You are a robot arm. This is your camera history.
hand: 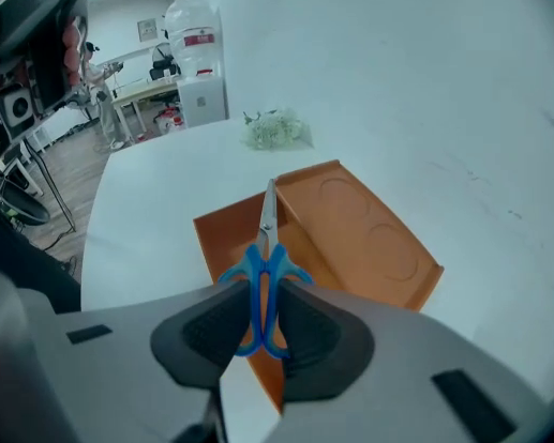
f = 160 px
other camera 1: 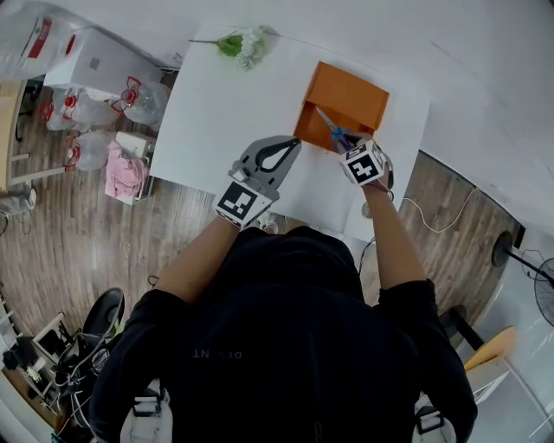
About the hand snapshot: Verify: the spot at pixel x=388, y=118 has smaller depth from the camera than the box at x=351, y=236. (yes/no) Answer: no
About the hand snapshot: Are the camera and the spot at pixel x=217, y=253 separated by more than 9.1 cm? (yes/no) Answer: yes
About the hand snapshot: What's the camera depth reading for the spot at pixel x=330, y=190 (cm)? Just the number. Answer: 23.7
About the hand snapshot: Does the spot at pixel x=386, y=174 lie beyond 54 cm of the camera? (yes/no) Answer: no
